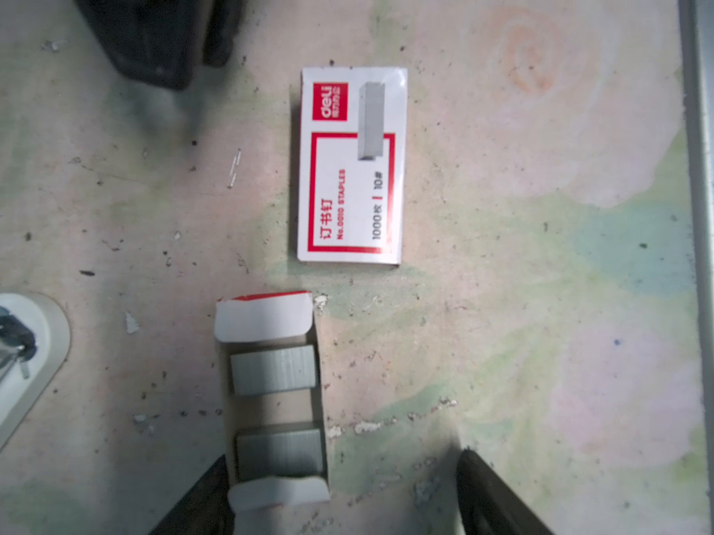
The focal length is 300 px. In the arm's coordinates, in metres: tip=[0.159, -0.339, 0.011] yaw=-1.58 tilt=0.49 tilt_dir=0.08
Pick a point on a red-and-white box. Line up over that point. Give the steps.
Red-and-white box: at (354, 99)
Where the gripper would land: (342, 457)
Error right in the picture ≈ 0.004 m
Error up in the picture ≈ 0.101 m
Picture right, in the arm's axes = (cos(yaw), sin(yaw)) = (cos(-1.58), sin(-1.58)) = (-0.009, -1.000)
Picture up, in the arm's axes = (-sin(yaw), cos(yaw)) = (1.000, -0.009)
Move = error right × picture right + error up × picture up = 0.004 × (-0.009, -1.000) + 0.101 × (1.000, -0.009) = (0.101, -0.005) m
New position = tip + move = (0.159, -0.339) + (0.101, -0.005) = (0.260, -0.344) m
Distance to move = √(0.101² + (-0.005)²) = 0.101 m
Already lined up (within 0.02 m)? 0.101 ≥ 0.02, so no
